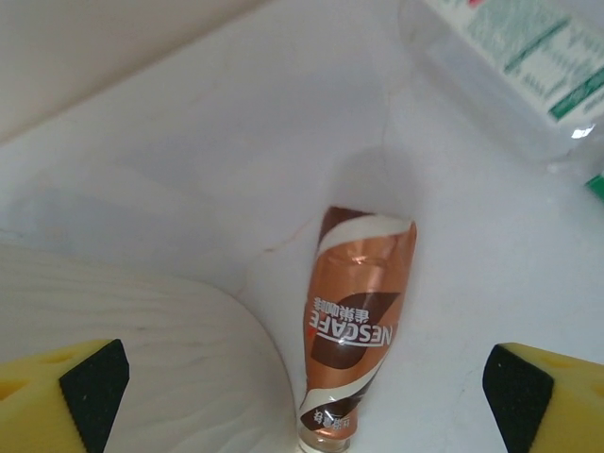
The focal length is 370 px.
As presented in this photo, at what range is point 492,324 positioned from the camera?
0.741 ft

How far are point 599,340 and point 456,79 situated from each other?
18.6 centimetres

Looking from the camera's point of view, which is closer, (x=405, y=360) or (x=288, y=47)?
(x=405, y=360)

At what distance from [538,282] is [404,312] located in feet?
0.27

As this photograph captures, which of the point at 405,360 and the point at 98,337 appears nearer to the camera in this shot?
the point at 98,337

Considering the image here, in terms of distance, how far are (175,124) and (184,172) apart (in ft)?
0.17

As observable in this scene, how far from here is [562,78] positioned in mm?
179

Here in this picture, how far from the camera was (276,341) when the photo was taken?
274 mm

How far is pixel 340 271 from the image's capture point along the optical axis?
20.8cm

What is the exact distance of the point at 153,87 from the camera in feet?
1.25

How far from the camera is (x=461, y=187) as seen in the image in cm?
24.7

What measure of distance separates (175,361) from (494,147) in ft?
0.76

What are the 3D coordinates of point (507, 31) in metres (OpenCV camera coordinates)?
(0.108, -0.102, 0.191)

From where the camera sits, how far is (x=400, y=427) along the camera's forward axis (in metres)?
0.23

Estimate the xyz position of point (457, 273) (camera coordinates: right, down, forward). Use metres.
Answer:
(0.102, 0.030, 0.239)

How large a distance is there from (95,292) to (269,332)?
0.473 ft

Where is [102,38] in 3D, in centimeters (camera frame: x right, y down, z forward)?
(-19.0, -18.1, 35.4)

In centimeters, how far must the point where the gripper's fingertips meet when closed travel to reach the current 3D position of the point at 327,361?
12.6

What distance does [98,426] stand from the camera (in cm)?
8.4

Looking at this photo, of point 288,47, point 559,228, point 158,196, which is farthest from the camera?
point 158,196

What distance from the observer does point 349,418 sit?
0.22m

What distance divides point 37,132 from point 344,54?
38.2 cm

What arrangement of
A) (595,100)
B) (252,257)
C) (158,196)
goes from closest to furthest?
(595,100)
(252,257)
(158,196)

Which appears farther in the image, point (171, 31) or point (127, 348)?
point (171, 31)

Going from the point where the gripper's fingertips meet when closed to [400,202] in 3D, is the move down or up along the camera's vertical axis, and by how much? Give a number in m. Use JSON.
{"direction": "up", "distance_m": 0.051}

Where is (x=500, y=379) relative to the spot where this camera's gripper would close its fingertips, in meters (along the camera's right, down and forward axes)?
(0.046, 0.003, -0.007)

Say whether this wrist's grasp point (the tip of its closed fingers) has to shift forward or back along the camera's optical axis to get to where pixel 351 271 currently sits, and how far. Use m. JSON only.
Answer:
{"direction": "forward", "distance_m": 0.112}
